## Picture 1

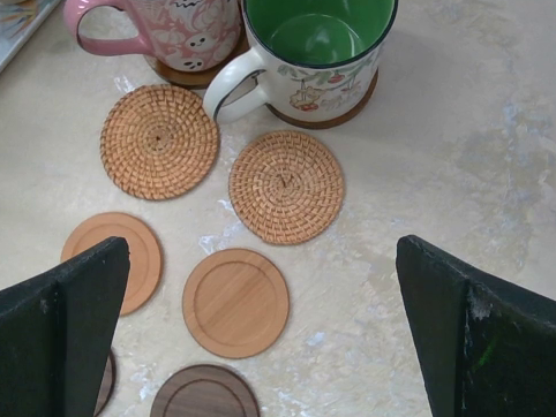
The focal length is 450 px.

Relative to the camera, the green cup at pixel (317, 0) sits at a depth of 37 centimeters.
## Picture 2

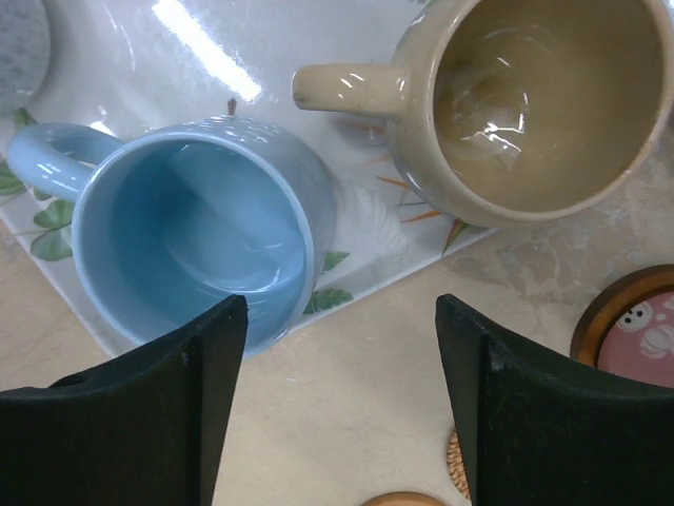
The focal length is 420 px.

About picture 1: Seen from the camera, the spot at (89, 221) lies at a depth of 39 centimeters.
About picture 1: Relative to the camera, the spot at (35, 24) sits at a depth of 41 centimeters.
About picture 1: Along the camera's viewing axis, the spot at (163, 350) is 38 centimeters out.
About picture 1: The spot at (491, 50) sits 41 centimeters from the camera.
